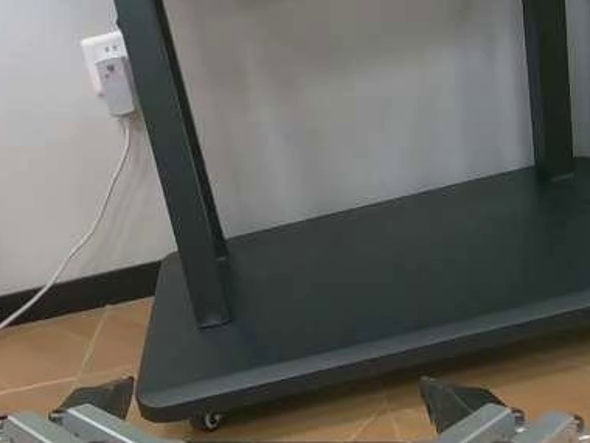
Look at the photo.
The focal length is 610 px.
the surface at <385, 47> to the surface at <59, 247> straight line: 629 mm
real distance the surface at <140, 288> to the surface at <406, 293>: 529 mm
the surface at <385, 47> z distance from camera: 963 mm
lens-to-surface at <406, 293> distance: 692 mm
